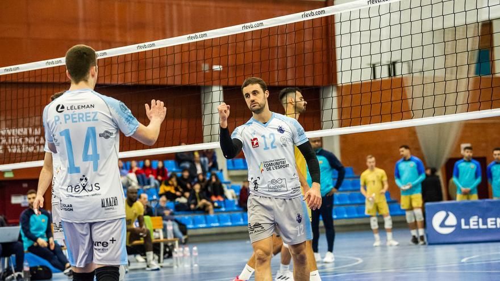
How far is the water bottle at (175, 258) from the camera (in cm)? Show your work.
Edge pixels: (175, 248), (175, 267)
True size ≈ 39.5 cm
Apparent size = 267 - 248 = 19 px
Focal length ≈ 650 px
Distance from the camera = focal length * true size / apparent size = 650 * 39.5 / 19 = 1351.3 cm
